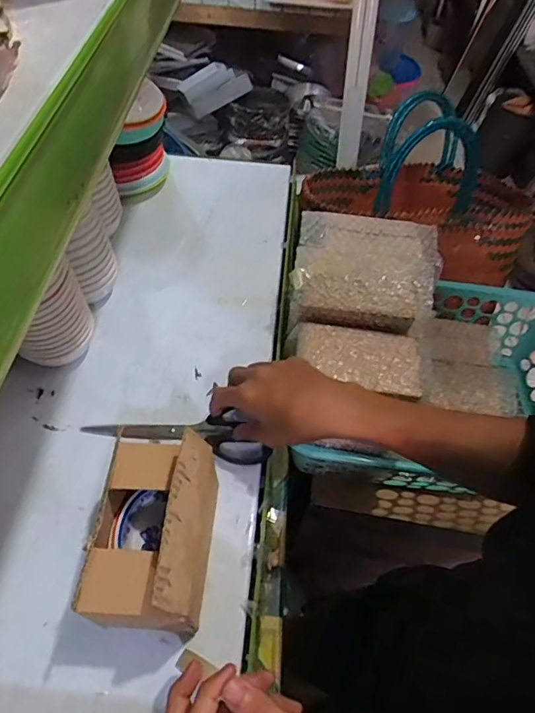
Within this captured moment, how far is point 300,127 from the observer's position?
2.044 metres

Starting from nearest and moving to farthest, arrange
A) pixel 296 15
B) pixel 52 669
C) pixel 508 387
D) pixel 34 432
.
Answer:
pixel 52 669 → pixel 34 432 → pixel 508 387 → pixel 296 15

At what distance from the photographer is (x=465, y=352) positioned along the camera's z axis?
0.754 meters

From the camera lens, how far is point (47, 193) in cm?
20.1

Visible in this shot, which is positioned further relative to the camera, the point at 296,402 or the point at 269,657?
the point at 269,657

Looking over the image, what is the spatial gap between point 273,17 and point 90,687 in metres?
2.144

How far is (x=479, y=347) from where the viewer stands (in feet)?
2.520

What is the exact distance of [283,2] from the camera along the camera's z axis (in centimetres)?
178.2

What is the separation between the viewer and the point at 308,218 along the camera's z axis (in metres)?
0.636

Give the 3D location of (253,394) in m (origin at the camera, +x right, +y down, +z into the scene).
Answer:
(-0.012, 0.034, 0.429)

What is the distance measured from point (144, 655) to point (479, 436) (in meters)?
0.339

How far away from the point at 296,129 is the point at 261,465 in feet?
6.282

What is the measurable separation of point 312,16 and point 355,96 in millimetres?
1238

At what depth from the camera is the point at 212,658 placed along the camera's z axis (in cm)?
40.0

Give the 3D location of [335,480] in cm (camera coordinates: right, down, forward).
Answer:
(9.9, 18.1, 70.5)

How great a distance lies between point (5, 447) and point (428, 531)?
56.6 centimetres

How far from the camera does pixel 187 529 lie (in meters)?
0.356

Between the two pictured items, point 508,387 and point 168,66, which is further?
point 168,66

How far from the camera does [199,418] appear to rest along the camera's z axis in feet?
1.696

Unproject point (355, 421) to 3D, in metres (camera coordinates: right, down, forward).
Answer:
(0.074, 0.055, 0.407)

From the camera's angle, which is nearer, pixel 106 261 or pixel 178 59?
pixel 106 261

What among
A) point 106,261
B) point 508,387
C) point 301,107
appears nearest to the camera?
point 106,261

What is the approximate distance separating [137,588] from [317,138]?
5.898 ft
